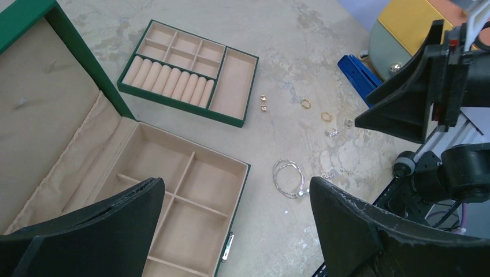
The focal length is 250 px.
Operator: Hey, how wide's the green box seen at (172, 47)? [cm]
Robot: Maybe 21.8 centimetres.
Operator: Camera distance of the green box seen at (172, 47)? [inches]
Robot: About 17.8 inches.
